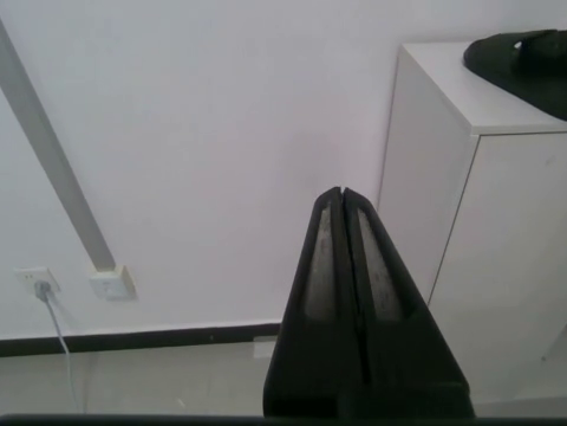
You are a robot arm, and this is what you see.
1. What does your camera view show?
A black gripper points toward a plain white wall with outlets and a plugged-in cord near the floor, beside a white cabinet with a dark object on top.
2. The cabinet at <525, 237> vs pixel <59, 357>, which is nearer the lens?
the cabinet at <525, 237>
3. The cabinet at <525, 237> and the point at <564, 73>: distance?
17.4 cm
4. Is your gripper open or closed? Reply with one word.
Closed
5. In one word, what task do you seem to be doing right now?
Unclear
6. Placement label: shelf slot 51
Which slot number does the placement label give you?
The label gives shelf slot 51.
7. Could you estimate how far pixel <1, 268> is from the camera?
76.5 cm
